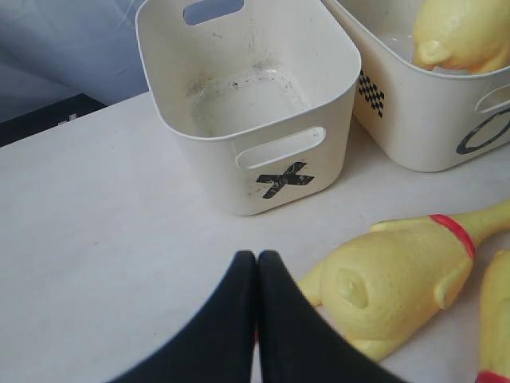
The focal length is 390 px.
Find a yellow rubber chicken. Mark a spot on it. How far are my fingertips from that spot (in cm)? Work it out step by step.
Where the fingertips would meet: at (259, 279), depth ≈ 12.0 cm
Yellow rubber chicken: at (383, 283), depth ≈ 28.7 cm
Ahead = object depth - fingertip depth = 28.7 - 12.0 = 16.7 cm
Right of the fingertips ≈ 9.2 cm
Down from the fingertips ≈ 4.7 cm
Total distance = √(ahead² + right² + down²) = √(16.7² + 9.2² + 4.7²) = 19.6 cm
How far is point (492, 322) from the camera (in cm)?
28.0
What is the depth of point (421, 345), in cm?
32.5
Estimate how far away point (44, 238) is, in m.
0.438
